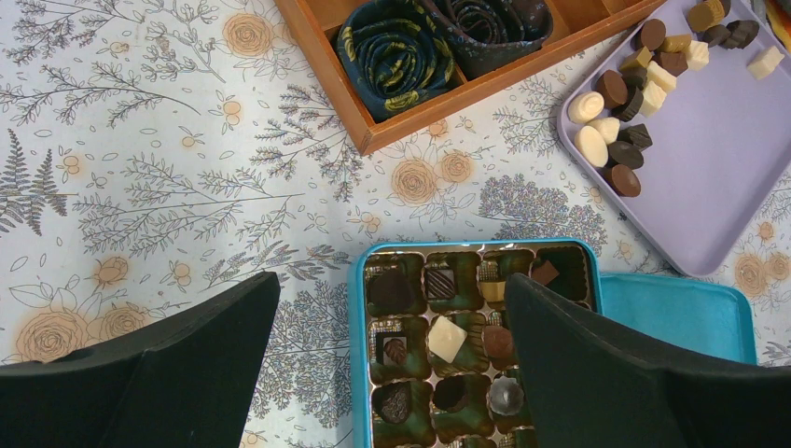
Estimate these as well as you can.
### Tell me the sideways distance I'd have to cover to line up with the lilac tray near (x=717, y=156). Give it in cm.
The left/right gap between the gripper fingers and the lilac tray near (x=717, y=156) measures 33.9 cm to the right.

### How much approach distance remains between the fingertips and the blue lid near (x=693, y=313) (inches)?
Along the tool axis, the blue lid near (x=693, y=313) sits beyond the tool tip by 4.0 in.

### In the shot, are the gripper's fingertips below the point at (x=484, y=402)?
No.

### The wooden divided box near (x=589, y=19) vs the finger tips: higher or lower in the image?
The wooden divided box near (x=589, y=19) is higher in the image.

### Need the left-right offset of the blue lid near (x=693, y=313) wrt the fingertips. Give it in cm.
The lateral offset of the blue lid near (x=693, y=313) from the gripper fingertips is 28.5 cm to the right.

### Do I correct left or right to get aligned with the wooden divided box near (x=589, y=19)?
Relative to the gripper, the wooden divided box near (x=589, y=19) is on the right.

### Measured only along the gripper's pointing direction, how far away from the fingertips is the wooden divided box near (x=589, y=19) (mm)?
To be level with the wooden divided box near (x=589, y=19), the gripper must still advance 309 mm.

